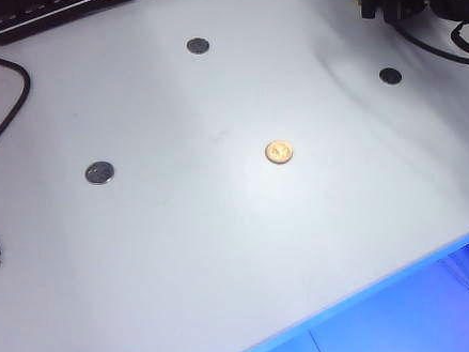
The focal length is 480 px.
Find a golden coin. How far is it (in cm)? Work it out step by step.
Location: (278, 151)
Opposite edges: (265, 152), (293, 152)
Apparent size = 293 - 265 = 28 px
Physical size: about 2.0 cm
Depth = focal length * physical size / apparent size = 480 * 2.0 / 28 = 34.3 cm
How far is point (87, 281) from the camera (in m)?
0.292
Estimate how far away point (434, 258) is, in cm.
32.9
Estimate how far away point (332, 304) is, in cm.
29.8
